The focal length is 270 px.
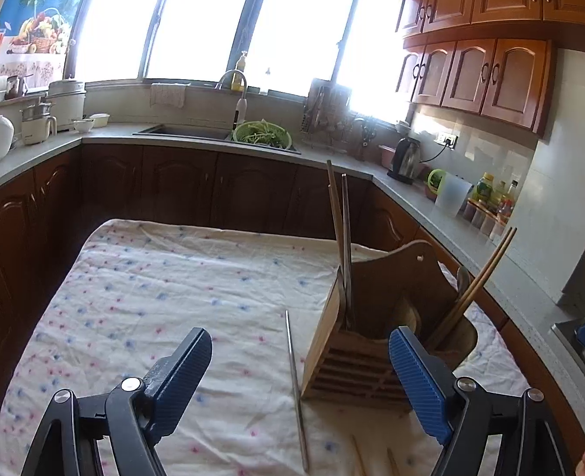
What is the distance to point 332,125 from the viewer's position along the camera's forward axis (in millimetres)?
1457

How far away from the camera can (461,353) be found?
0.206 m

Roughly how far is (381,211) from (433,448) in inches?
39.50

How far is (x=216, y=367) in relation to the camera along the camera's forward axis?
0.880 ft

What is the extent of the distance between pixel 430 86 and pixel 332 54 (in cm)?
74.4

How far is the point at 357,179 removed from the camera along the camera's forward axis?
1.225m

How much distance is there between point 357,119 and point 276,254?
1271 mm

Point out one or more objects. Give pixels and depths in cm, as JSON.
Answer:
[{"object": "flowered cloth", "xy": [158, 286], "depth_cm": 35.6}, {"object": "metal chopstick", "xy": [296, 391], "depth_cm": 26.3}, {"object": "wooden holder", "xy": [368, 347], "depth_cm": 20.9}]

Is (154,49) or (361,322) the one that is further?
(154,49)

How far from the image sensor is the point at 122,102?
133.5 centimetres

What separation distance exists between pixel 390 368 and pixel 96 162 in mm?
1372

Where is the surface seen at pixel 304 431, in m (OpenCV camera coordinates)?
(0.011, 0.194, 0.221)

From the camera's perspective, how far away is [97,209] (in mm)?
1105

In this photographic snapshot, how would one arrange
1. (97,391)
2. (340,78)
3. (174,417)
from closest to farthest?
(174,417) < (97,391) < (340,78)

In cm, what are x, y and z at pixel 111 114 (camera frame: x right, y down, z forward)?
(-118.2, -83.4, 134.6)

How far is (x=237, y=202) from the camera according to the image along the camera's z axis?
1.218 metres

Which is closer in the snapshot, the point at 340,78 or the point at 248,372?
the point at 248,372

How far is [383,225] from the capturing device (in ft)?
3.571
